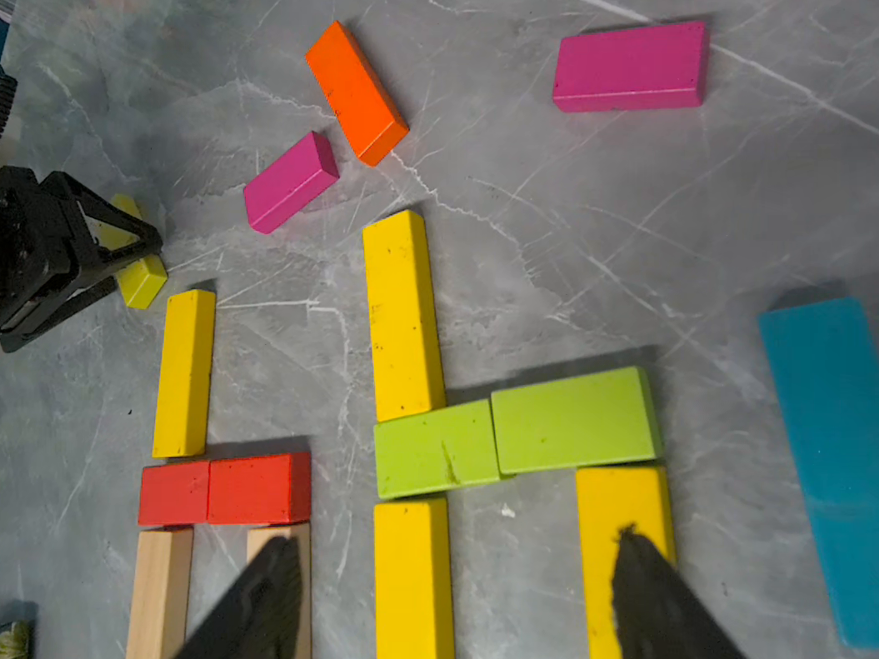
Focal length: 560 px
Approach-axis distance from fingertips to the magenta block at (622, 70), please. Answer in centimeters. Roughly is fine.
18
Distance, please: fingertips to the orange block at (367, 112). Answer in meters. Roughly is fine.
0.25
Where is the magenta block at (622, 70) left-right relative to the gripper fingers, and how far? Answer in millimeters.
76 to the right
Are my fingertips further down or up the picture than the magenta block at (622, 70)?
down
